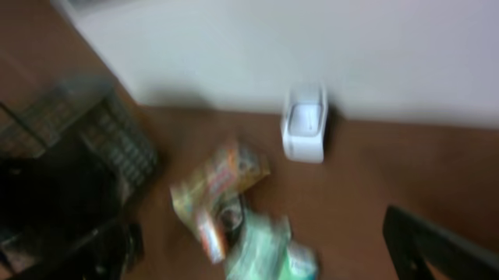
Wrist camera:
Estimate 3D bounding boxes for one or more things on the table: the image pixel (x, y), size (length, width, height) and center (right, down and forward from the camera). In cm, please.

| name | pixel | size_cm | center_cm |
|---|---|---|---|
| white plastic container | [305, 117] | [15.2, 9.1, 7.9] | [12.9, -3.6, 56.6] |

